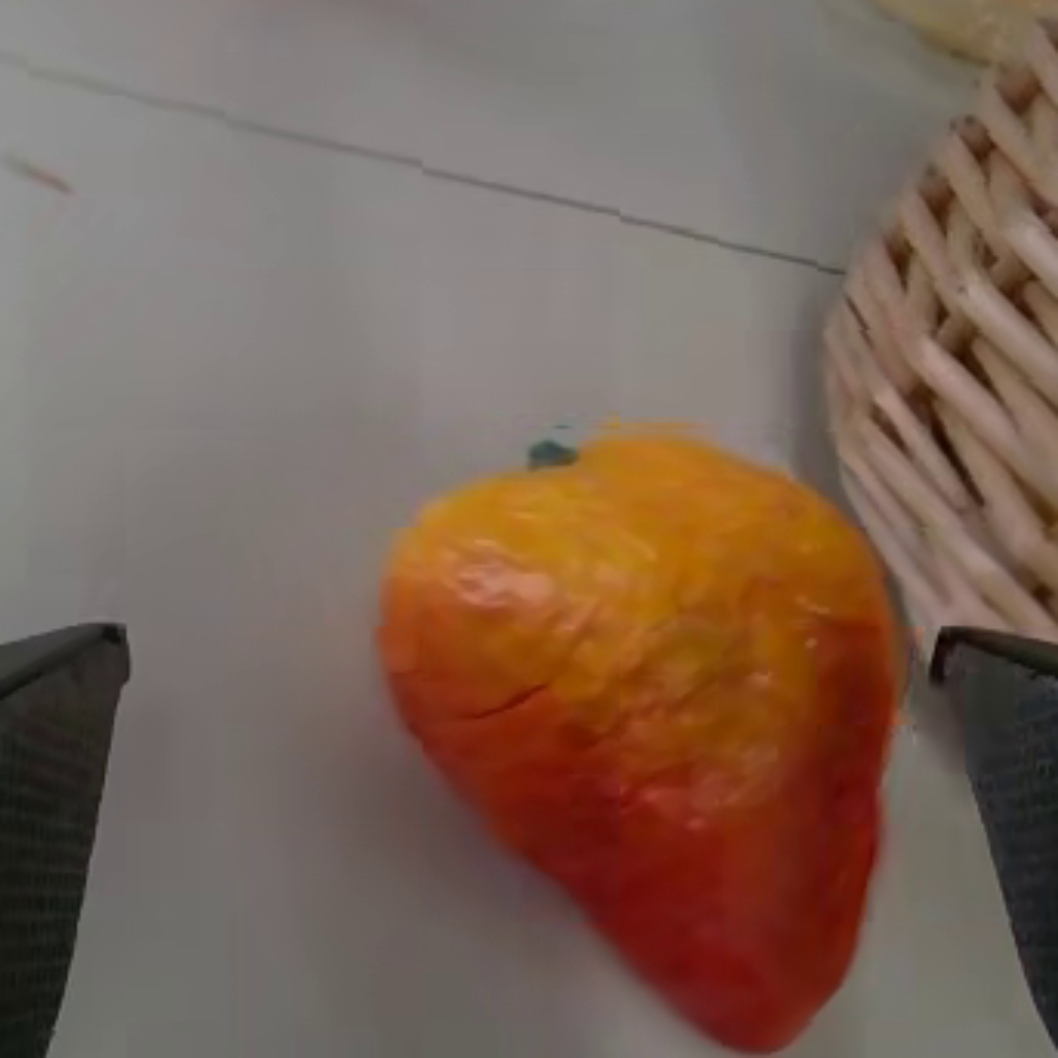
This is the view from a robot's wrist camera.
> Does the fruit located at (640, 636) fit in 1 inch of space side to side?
No
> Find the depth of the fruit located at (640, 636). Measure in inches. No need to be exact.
About 5 inches
